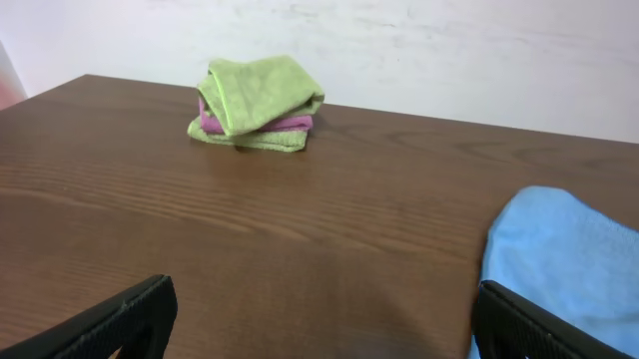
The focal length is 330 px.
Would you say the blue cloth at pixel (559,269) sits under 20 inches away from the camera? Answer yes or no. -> yes
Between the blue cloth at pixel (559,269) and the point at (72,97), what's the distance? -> 30.1 inches
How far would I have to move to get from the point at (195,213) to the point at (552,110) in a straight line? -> 25.3 inches
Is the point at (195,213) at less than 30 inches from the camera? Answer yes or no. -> yes
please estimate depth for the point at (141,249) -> 12.1 inches
